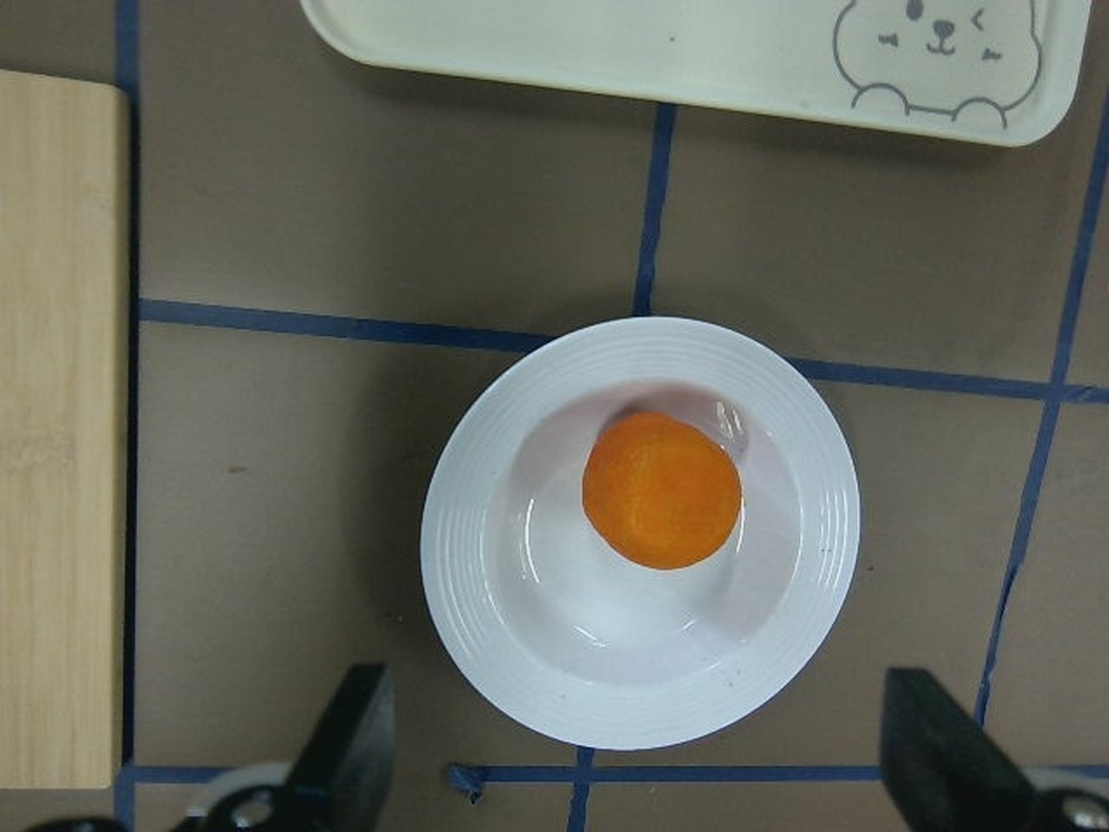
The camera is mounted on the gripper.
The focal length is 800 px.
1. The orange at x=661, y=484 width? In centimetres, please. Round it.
7 cm.
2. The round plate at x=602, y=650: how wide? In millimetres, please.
222 mm.
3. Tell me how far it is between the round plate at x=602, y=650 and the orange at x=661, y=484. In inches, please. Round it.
5 in.
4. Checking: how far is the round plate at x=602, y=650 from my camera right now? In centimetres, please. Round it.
42 cm.
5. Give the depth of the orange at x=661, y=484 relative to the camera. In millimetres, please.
351 mm.
